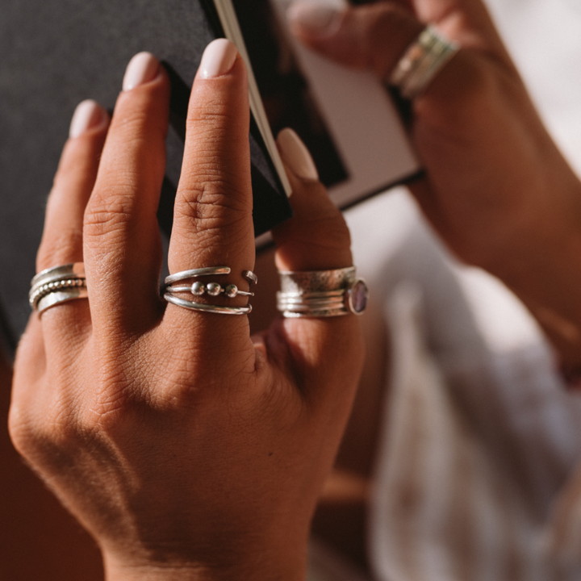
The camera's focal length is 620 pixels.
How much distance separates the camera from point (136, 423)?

138 millimetres

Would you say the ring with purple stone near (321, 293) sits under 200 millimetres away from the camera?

yep

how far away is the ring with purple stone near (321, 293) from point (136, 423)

52 millimetres

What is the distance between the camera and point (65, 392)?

147 millimetres

